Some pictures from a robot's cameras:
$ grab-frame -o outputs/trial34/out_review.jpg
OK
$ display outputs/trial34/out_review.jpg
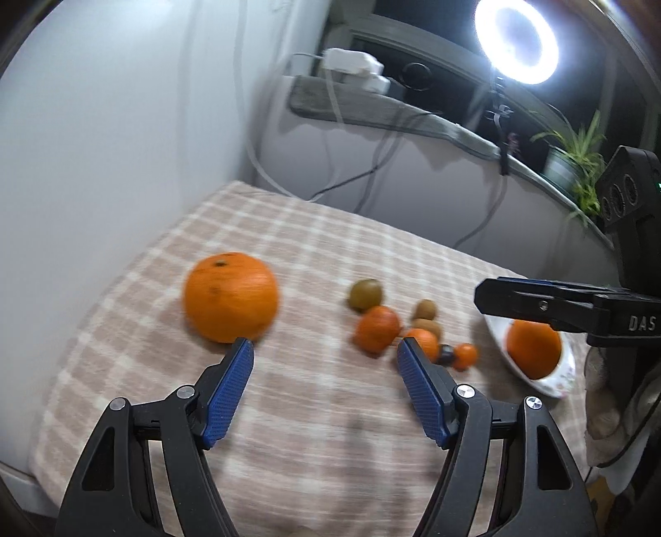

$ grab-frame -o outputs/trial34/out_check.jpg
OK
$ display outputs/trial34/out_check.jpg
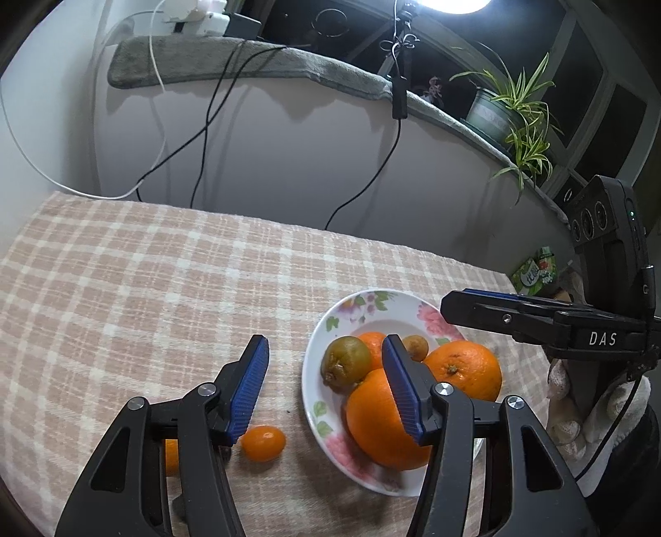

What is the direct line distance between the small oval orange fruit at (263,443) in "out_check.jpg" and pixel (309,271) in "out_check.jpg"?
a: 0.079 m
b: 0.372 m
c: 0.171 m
c
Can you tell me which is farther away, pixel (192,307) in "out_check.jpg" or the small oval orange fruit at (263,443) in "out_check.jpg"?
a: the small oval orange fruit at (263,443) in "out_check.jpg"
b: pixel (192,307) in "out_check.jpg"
b
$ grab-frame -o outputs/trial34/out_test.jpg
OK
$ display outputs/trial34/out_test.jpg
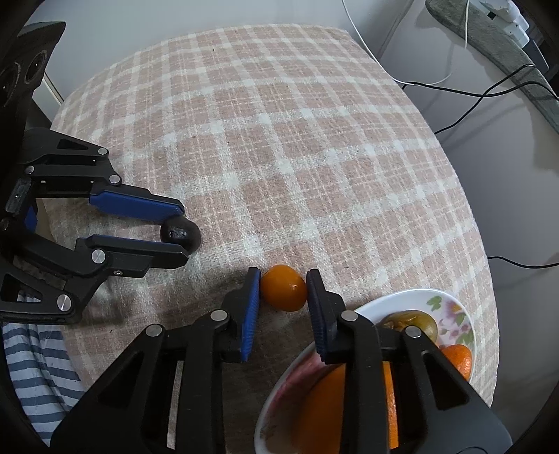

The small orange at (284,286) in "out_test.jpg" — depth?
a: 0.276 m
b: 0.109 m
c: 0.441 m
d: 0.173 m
b
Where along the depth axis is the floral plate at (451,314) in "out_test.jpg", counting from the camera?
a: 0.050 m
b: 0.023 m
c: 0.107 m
c
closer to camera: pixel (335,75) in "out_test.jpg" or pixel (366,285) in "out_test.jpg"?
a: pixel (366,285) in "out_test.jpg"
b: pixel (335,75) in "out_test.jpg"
a
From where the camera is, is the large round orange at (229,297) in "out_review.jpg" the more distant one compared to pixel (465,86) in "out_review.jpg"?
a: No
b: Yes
a
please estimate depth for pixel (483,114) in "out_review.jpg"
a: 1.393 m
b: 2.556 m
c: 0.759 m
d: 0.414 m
d
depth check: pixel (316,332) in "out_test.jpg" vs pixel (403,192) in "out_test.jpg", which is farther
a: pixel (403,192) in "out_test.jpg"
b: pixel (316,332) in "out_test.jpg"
a
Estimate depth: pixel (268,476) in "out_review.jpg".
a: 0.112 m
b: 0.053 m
a
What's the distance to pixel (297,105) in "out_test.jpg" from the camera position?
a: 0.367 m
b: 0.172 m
b
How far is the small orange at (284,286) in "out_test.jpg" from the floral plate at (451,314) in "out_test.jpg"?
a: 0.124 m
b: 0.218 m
a
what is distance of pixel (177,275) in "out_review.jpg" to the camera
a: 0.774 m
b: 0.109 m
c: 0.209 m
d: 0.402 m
c
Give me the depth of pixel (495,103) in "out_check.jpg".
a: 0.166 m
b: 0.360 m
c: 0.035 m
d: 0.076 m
b
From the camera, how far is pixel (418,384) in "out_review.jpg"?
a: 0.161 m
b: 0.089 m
b
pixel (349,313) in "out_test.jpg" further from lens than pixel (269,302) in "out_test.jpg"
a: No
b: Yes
a
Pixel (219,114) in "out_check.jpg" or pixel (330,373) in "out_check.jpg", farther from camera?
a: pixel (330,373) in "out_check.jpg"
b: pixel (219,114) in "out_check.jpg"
b
